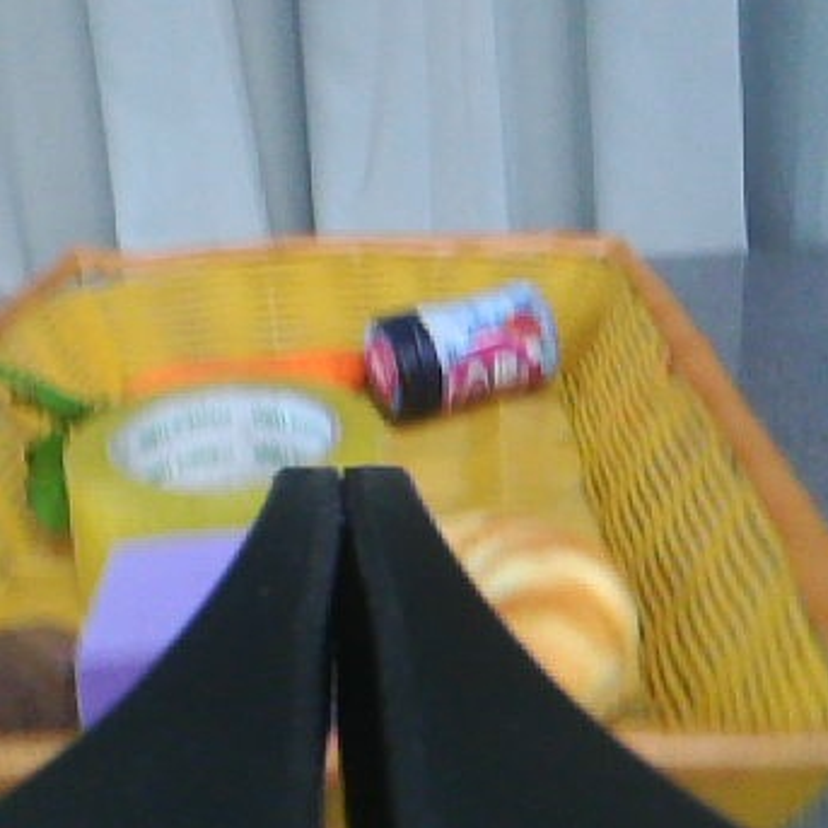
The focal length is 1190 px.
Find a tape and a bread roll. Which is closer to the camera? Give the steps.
Tape: at (182, 462), depth ≈ 43.3 cm
Bread roll: at (551, 582), depth ≈ 32.0 cm
Comparison: 32.0 < 43.3
Answer: bread roll
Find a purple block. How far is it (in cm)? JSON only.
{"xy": [160, 578], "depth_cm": 29.4}
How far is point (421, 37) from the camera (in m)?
0.70
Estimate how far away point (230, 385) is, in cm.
45.1
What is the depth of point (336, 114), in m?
0.71
